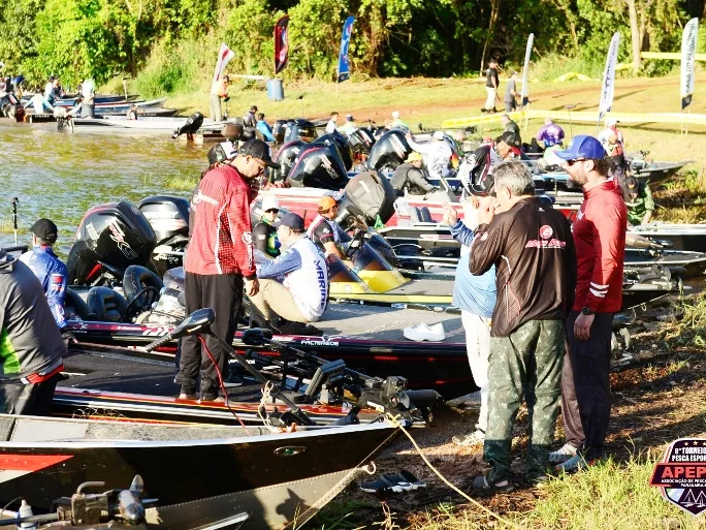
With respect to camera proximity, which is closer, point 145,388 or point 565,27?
point 145,388

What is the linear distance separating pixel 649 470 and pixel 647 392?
273 cm

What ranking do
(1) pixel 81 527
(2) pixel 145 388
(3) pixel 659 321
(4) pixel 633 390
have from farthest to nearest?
(3) pixel 659 321 → (4) pixel 633 390 → (2) pixel 145 388 → (1) pixel 81 527

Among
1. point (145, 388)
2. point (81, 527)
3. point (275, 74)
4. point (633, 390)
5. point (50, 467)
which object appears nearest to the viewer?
point (81, 527)

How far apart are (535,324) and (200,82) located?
3979 centimetres

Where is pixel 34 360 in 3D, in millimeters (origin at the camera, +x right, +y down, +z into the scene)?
(-1924, 574, 6627)

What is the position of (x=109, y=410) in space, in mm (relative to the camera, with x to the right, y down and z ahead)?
(-1602, 959, 7227)

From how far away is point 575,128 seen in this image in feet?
92.4

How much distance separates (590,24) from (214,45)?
15.1m

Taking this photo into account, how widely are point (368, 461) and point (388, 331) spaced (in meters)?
3.36

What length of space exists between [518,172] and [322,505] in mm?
2273

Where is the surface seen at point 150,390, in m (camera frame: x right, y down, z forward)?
(-1.46, 0.90, 7.88)

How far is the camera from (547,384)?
6.41 metres

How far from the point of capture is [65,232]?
18639 mm

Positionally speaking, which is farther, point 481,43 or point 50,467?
point 481,43

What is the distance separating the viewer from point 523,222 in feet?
20.3

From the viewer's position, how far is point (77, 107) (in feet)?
122

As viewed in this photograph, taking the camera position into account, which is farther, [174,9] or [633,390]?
[174,9]

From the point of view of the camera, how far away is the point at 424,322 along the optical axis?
1010 centimetres

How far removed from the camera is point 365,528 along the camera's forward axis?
21.7 feet

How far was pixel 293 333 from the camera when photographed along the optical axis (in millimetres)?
9416

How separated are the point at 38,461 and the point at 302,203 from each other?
1109 cm

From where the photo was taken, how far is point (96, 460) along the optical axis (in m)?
6.20
